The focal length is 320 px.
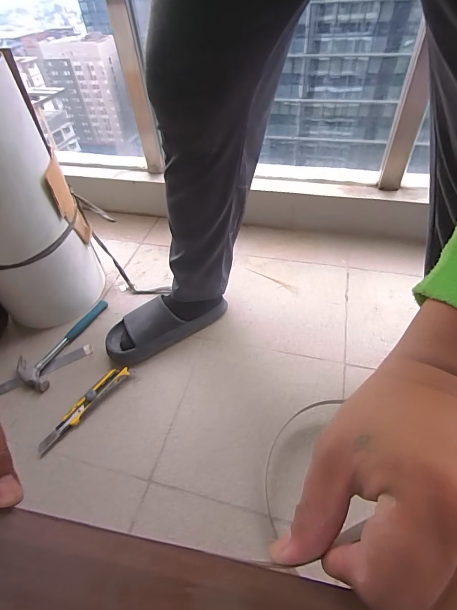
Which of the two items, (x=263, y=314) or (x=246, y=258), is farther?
(x=246, y=258)

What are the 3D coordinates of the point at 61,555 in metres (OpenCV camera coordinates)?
(-0.090, 0.134, 0.173)

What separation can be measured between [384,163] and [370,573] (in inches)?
36.14

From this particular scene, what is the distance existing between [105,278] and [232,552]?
669 mm

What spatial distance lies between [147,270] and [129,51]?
0.53 meters

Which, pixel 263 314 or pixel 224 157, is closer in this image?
pixel 224 157

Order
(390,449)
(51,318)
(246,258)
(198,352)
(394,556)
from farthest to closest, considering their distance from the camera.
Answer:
(246,258) > (51,318) > (198,352) > (390,449) > (394,556)

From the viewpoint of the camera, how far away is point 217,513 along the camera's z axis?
50.0 cm

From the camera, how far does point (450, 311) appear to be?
0.549ft

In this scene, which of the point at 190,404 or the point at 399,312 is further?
the point at 399,312

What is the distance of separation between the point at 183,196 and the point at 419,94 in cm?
59.2

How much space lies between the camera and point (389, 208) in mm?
868

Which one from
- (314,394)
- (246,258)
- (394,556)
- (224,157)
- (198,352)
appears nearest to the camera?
(394,556)

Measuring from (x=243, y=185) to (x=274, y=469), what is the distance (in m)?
0.49

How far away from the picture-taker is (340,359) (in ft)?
2.20

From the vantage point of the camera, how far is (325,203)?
930 millimetres

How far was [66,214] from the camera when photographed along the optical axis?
2.236 ft

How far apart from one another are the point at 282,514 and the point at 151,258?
27.52 inches

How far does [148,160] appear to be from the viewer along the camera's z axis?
977 millimetres

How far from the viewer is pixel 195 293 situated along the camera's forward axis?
659 millimetres

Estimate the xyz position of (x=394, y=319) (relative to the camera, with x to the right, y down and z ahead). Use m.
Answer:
(0.376, 0.032, 0.730)

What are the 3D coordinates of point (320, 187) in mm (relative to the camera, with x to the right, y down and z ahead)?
(255, -326, 895)

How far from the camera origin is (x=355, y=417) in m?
0.16
